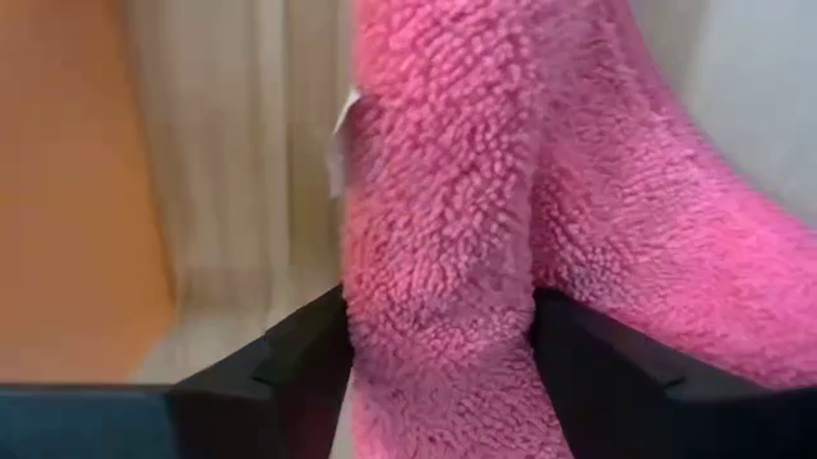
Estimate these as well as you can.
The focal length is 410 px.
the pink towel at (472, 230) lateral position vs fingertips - 0.1 inches to the right
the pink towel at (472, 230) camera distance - 3.4 inches
